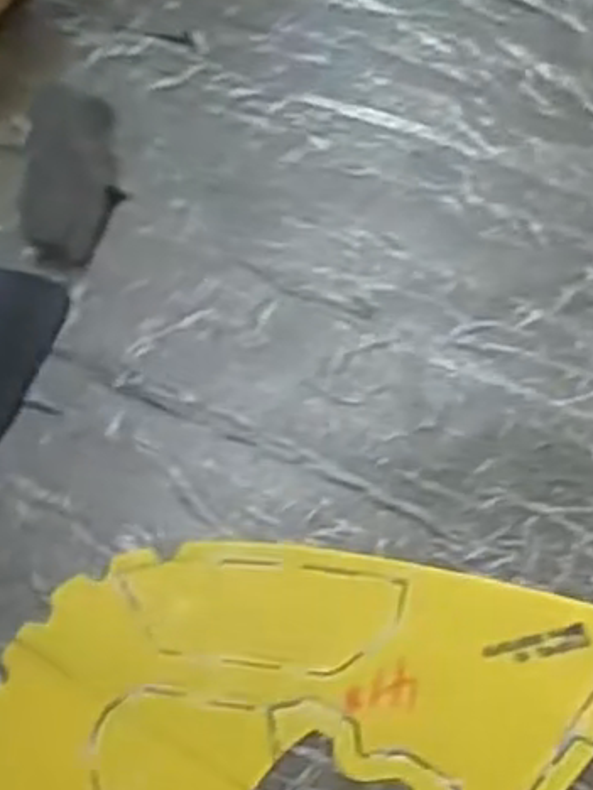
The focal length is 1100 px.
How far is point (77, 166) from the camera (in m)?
0.497
